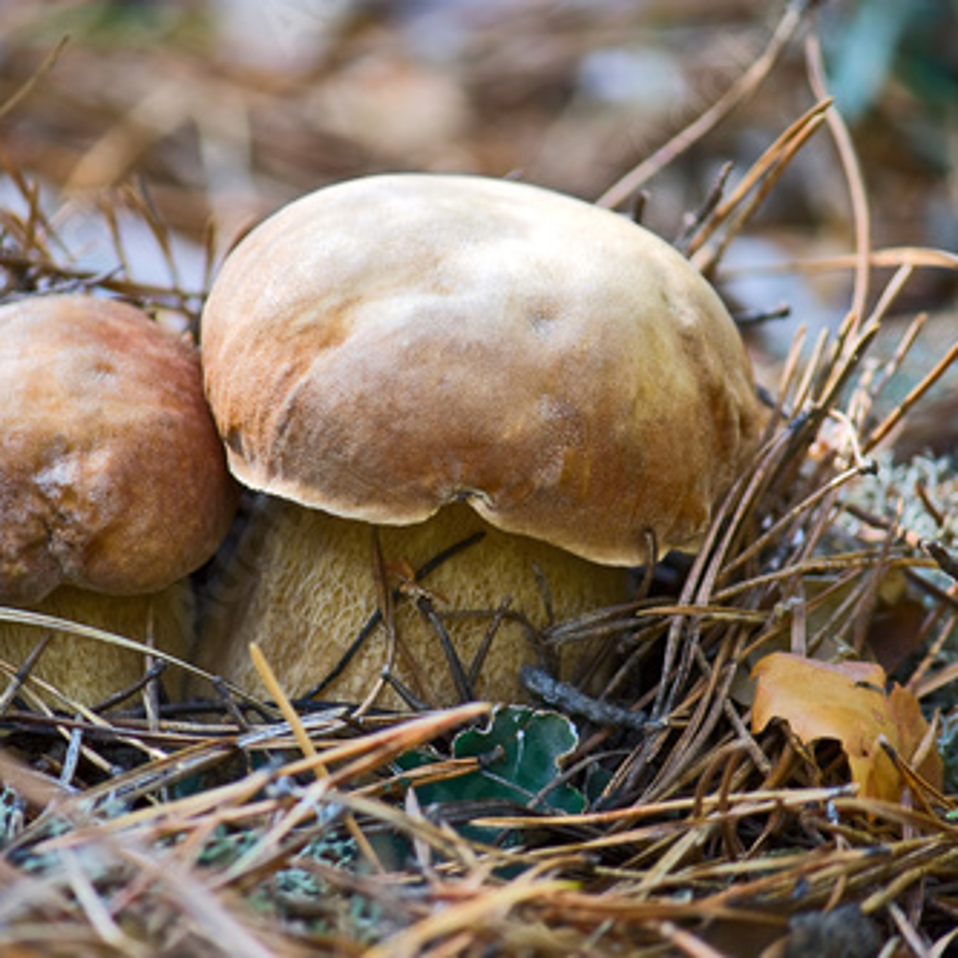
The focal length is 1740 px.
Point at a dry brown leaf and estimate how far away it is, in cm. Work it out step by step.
Location: (847, 714)
Endpoints: (758, 665), (939, 769)
Span in pixels = sqrt((939 - 758)^2 + (769 - 665)^2) = 209 px
Actual span ≈ 3.0 cm
Distance = focal length * actual span / span in pixels = 1740 * 3.0 / 209 = 25.0 cm
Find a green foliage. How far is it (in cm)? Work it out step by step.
Location: (510, 763)
Endpoints: (404, 766), (576, 743)
Span in pixels = sqrt((576 - 404)^2 + (766 - 743)^2) = 174 px
Actual span ≈ 2.5 cm
Distance = focal length * actual span / span in pixels = 1740 * 2.5 / 174 = 25.0 cm
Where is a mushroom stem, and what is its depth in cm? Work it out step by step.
Location: (343, 585)
Endpoints: (211, 608), (625, 596)
Span in pixels = sqrt((625 - 211)^2 + (608 - 596)^2) = 414 px
Actual span ≈ 6.4 cm
Distance = focal length * actual span / span in pixels = 1740 * 6.4 / 414 = 26.9 cm
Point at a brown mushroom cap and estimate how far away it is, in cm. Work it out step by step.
Location: (479, 366)
Endpoints: (208, 309), (760, 418)
Span in pixels = sqrt((760 - 208)^2 + (418 - 309)^2) = 563 px
Actual span ≈ 7.9 cm
Distance = focal length * actual span / span in pixels = 1740 * 7.9 / 563 = 24.4 cm
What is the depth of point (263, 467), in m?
0.25
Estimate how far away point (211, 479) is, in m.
0.26
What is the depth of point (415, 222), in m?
0.25
